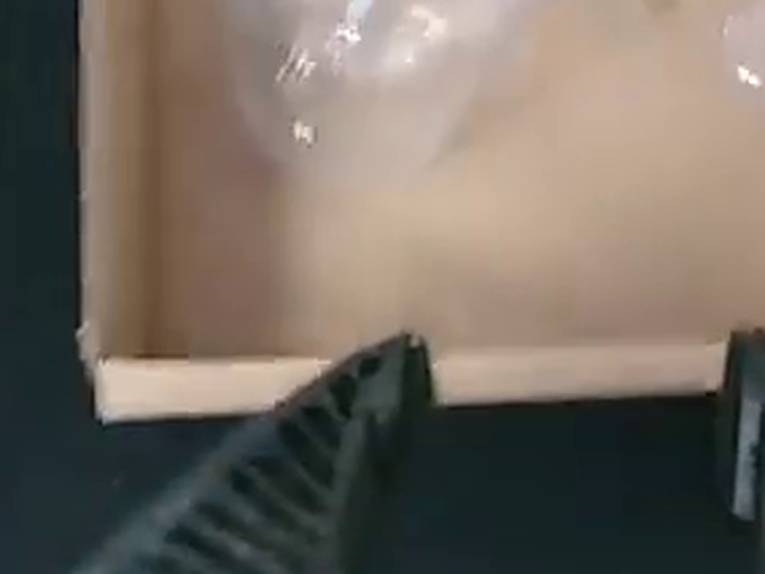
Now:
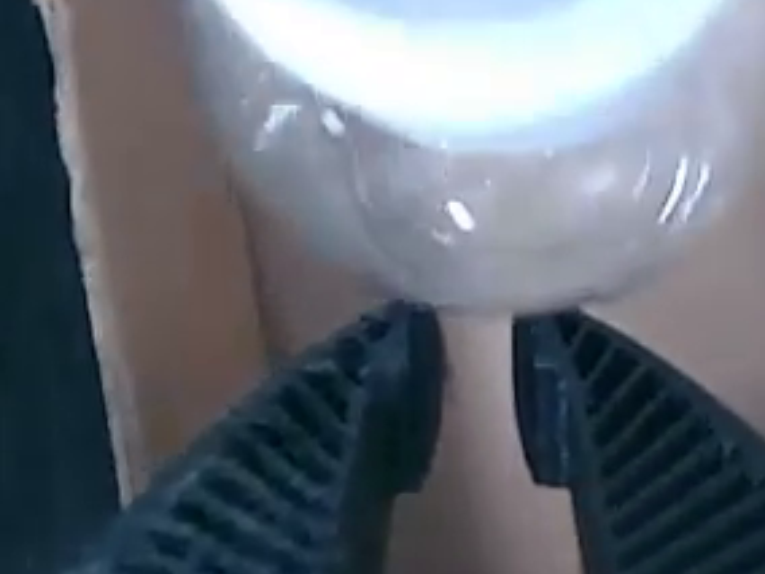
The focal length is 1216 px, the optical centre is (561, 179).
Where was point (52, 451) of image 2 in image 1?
out of view
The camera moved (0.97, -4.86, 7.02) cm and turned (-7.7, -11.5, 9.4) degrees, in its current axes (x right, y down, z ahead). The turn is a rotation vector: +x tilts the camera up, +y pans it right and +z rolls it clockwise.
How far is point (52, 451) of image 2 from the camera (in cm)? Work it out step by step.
Same point in image 1: out of view, so can't triangulate
Estimated depth ≈ 16.1 cm
